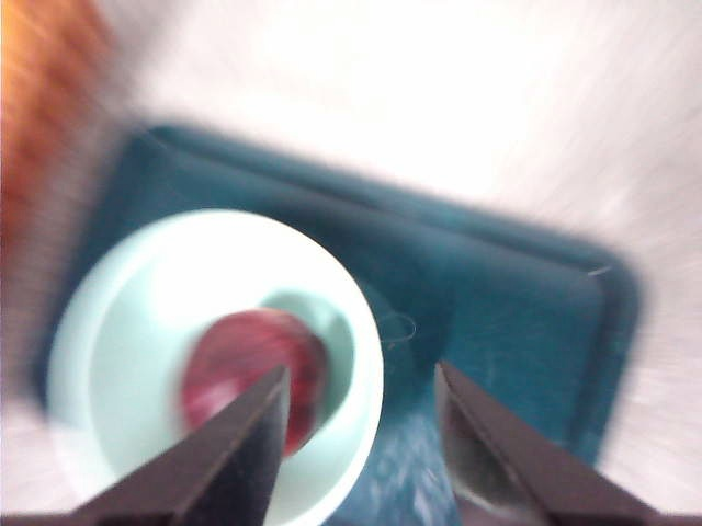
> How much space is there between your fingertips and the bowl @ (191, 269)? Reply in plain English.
The gap between the jaw tips and the bowl is about 11.6 cm.
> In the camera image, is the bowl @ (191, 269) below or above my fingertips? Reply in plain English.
In the camera image, the bowl @ (191, 269) is above the fingertips.
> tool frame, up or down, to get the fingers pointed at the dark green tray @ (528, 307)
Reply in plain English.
For pointing at the dark green tray @ (528, 307), the required vertical shift in the gripper's frame is down.
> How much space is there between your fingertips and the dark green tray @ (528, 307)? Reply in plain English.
The gap between the jaw tips and the dark green tray is about 11.6 cm.
